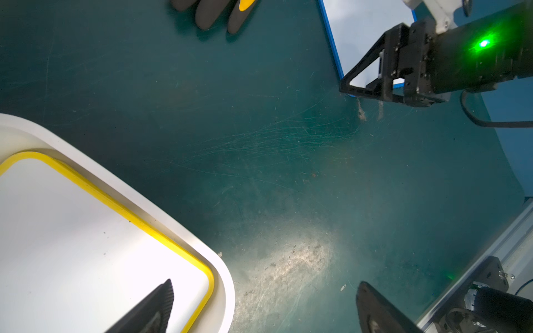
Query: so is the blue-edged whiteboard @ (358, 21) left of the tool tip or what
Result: nope
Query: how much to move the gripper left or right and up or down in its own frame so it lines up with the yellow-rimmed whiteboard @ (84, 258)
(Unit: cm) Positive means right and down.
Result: -18.2, 6.8
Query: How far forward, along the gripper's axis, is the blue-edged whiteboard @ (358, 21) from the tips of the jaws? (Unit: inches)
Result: 13.1
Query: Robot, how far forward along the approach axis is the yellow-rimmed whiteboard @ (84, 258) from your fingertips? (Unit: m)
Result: 0.070
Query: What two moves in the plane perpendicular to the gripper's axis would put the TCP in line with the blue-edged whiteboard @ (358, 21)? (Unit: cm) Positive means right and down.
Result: 16.1, -16.3
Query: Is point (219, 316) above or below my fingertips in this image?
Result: below
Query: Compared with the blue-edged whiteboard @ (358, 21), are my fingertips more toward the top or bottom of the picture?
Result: bottom
